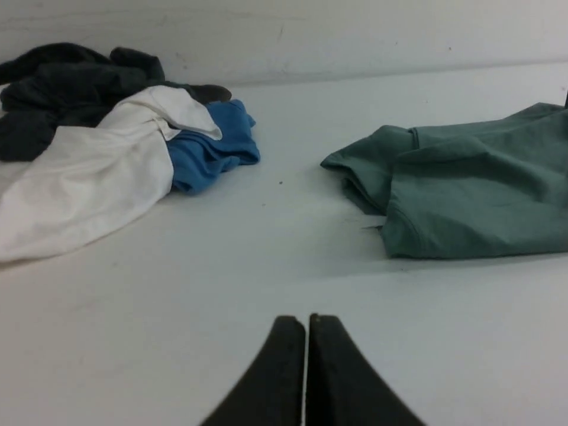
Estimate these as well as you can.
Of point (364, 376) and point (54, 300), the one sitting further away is point (54, 300).
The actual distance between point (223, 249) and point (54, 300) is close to 13.0 cm.
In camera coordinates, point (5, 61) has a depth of 73.5 cm.
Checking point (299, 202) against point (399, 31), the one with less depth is point (299, 202).
